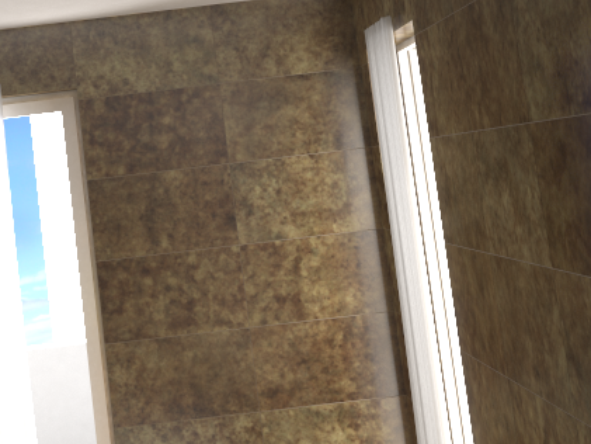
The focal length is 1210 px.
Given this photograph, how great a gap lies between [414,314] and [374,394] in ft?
2.77

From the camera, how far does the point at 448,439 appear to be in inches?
182

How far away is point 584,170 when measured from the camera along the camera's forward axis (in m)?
2.77

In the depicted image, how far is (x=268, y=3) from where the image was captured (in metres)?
5.40

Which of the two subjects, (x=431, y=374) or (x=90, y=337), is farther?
(x=90, y=337)

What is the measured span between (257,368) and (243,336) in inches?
5.8

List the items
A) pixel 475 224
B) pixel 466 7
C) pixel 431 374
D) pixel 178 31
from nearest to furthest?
pixel 466 7 → pixel 475 224 → pixel 431 374 → pixel 178 31

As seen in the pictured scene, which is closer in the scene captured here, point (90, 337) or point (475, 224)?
point (475, 224)

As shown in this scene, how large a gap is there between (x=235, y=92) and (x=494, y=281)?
6.68ft

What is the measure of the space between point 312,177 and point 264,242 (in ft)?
1.16

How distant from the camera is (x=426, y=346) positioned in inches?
182

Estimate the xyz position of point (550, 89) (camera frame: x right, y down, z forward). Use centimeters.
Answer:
(59, -31, 290)

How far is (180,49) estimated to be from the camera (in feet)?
17.6

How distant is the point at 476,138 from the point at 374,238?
188 cm

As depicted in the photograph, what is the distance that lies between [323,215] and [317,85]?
58 centimetres

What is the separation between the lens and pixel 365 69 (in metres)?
5.33

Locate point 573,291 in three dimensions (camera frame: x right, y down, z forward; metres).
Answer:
(0.64, 0.15, 2.99)

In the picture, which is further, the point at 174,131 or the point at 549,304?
the point at 174,131

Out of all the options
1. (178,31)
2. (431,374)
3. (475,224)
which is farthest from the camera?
(178,31)

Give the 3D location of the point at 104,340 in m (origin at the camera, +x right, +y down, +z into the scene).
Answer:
(-0.84, 0.51, 5.38)

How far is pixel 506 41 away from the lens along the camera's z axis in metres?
3.19

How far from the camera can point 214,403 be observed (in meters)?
5.44

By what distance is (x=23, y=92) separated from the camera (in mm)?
5307
